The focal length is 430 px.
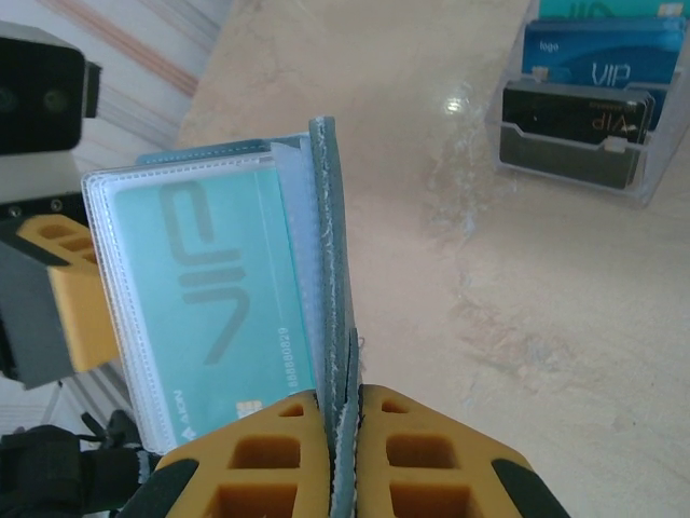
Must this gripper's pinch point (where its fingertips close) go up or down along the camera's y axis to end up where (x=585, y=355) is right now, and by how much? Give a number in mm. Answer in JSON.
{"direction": "down", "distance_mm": 27}

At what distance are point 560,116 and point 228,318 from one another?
24.8cm

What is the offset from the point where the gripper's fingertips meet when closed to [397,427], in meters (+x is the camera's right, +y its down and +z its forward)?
(0.009, -0.004, -0.021)

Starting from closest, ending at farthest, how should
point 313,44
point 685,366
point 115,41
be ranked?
1. point 685,366
2. point 313,44
3. point 115,41

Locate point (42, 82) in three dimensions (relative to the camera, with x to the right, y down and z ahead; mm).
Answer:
(-113, -65, 158)

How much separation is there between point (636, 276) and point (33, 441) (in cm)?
52.4

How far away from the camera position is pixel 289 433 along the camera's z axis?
0.07 meters

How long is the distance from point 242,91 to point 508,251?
1.497ft

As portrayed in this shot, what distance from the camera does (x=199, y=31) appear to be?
0.74 meters

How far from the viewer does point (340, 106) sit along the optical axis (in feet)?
1.51

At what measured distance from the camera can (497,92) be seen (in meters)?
0.30

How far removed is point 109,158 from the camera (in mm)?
682

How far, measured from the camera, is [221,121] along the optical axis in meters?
0.61

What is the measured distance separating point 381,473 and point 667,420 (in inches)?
9.69

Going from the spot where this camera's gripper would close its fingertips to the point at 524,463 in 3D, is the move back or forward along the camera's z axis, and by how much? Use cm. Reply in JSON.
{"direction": "back", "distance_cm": 3.1}

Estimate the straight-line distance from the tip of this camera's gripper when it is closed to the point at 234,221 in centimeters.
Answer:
5.4

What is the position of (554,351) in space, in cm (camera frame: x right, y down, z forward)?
(13.6, 6.1, 27.0)

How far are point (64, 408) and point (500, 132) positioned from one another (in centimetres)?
74.0

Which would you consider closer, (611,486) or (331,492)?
(331,492)

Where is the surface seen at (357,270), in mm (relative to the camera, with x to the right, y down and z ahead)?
(14, 13, 386)

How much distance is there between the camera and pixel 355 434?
7.1cm

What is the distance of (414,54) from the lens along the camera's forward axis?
41.6 cm

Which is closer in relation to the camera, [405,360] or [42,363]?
[42,363]

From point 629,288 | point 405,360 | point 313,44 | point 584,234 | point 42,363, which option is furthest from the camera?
point 313,44

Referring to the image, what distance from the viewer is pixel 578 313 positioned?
0.27 metres

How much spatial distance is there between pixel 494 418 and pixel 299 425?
24.7 centimetres

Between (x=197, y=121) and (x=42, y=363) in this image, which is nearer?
(x=42, y=363)
